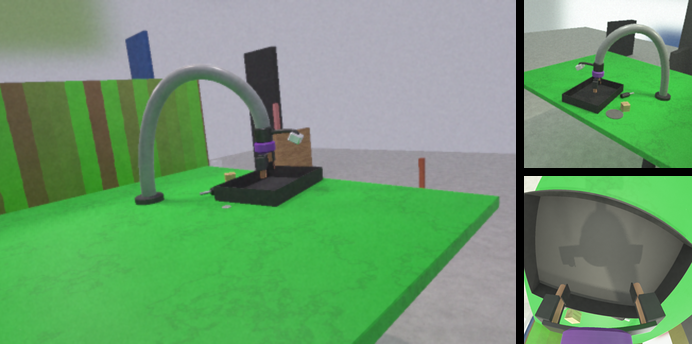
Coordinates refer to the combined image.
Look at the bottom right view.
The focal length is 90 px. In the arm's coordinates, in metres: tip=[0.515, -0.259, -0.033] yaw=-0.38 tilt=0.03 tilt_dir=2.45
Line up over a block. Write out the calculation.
Block: at (573, 316)
Going straight down, the gripper lands at: (600, 270)
Gap right in the image ≈ -0.089 m
Gap up in the image ≈ -0.144 m
Image right, in the arm's axes = (cos(yaw), sin(yaw)) = (cos(-0.38), sin(-0.38)) = (0.929, -0.371)
Image up, in the arm's axes = (-sin(yaw), cos(yaw)) = (0.371, 0.929)
Move = gap right · image right + gap up · image up = -0.089 · (0.929, -0.371) + (-0.144) · (0.371, 0.929) = (-0.136, -0.101) m
New position = tip + move = (0.515, -0.259) + (-0.136, -0.101) = (0.379, -0.360) m
Distance to move = √((-0.136)² + (-0.101)²) = 0.169 m
Lined up to begin with (within 0.02 m)? 0.169 ≥ 0.02, so no
